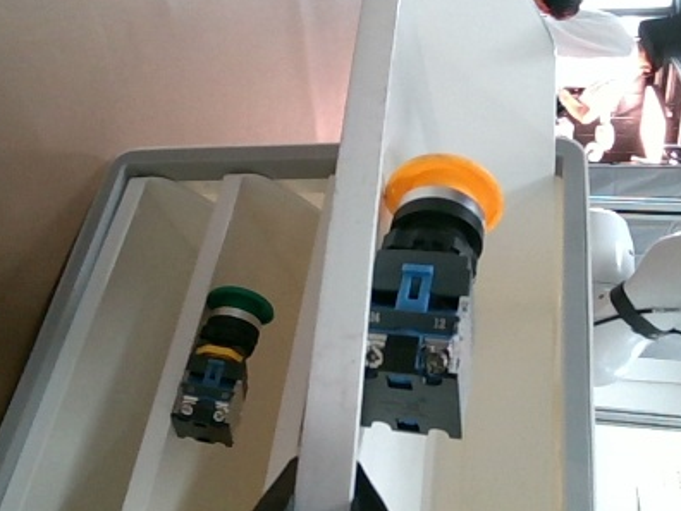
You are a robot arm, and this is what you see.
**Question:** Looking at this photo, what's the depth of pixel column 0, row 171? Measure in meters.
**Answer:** Approx. 0.339 meters

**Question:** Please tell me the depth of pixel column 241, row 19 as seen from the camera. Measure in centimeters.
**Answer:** Approx. 59.3 centimeters

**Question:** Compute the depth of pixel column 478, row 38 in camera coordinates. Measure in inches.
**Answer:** Approx. 12.1 inches

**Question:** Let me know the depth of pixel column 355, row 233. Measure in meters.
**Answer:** Approx. 0.171 meters

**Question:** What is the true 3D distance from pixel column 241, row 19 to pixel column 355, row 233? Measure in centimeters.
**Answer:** Approx. 47.7 centimeters

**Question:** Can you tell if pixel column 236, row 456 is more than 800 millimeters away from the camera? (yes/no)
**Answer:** No

